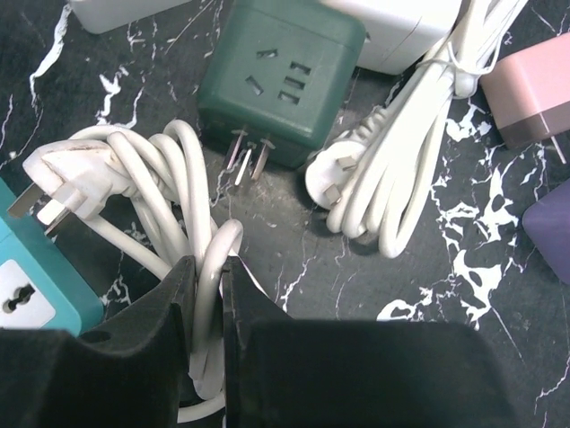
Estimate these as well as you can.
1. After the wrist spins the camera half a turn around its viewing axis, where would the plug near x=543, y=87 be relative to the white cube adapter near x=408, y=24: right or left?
left
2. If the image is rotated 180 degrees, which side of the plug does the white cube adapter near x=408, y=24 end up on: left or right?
right
